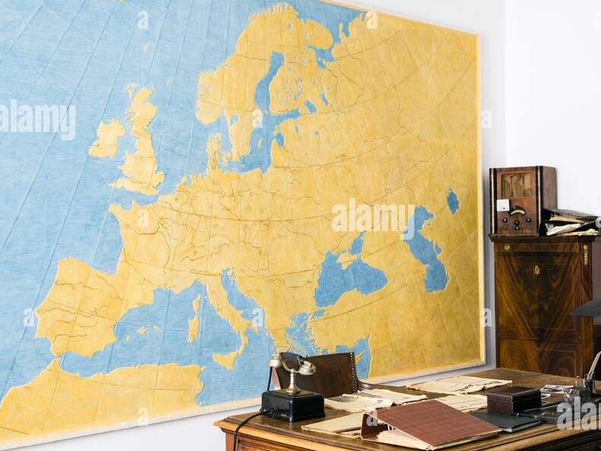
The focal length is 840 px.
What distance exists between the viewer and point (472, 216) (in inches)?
248

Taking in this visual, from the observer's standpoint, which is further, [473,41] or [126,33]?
[473,41]

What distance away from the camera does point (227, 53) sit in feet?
15.9

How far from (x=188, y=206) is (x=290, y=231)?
2.39 feet

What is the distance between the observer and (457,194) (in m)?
6.17

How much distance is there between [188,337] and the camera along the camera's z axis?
4626 mm

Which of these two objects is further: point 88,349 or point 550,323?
point 550,323

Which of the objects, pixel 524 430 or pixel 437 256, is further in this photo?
pixel 437 256

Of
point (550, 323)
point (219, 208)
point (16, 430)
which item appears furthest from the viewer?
point (550, 323)

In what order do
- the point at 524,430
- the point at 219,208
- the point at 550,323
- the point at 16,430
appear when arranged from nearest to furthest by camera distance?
the point at 524,430 < the point at 16,430 < the point at 219,208 < the point at 550,323

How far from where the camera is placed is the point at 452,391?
3562mm

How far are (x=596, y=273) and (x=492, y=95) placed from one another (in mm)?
1710

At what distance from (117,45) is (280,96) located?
3.49 feet

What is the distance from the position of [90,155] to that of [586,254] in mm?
3303

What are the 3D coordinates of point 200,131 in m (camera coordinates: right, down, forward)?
(-0.55, -0.52, 4.72)

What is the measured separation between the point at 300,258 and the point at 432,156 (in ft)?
4.80

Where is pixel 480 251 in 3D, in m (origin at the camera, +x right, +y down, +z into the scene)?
(1.39, 0.20, 6.34)

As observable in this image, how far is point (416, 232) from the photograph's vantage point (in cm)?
588

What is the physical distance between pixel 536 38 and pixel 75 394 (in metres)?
4.42

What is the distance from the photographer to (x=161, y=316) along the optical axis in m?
4.52

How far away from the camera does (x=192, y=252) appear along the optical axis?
15.2ft

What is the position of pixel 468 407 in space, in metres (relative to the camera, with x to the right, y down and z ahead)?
(0.65, 0.70, 3.17)

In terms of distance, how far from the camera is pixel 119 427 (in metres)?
4.37
